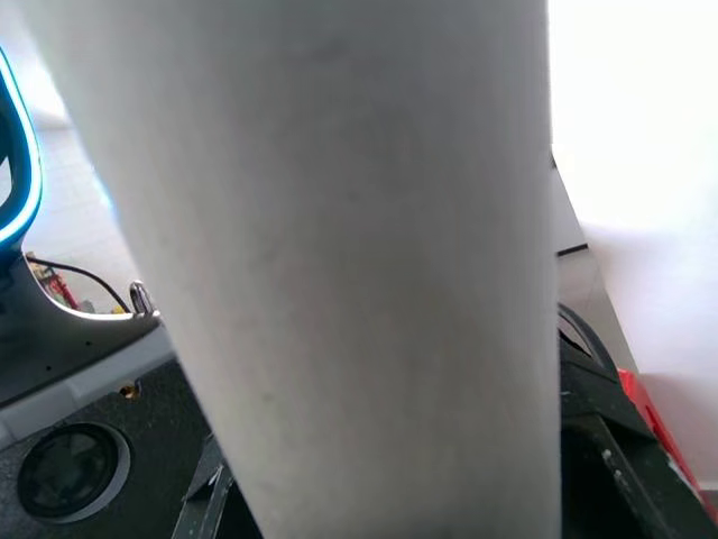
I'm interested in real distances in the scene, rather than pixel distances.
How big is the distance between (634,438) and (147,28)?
77mm

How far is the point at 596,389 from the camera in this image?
0.070m

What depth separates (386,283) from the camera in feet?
0.161

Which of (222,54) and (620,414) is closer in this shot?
(222,54)

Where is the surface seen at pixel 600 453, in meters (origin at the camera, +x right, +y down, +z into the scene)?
(0.032, 0.025, 0.060)

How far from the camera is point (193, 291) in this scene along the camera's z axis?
53 mm

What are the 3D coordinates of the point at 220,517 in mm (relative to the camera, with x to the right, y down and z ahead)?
(-20, 35, 63)

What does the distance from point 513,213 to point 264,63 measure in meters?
0.031

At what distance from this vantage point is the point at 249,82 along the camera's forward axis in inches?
1.68

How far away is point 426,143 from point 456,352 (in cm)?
2.4

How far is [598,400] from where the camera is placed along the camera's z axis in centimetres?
6.7

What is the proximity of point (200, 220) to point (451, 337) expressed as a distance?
0.102 feet

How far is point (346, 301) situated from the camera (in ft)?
0.163

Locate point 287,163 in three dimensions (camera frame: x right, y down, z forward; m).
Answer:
(-0.007, -0.010, 0.045)

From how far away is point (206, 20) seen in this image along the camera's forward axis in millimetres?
42

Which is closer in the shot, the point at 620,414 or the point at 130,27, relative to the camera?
the point at 130,27

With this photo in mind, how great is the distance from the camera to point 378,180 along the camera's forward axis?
0.045m

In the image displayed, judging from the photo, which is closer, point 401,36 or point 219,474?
point 401,36

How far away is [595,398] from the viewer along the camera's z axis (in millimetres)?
68
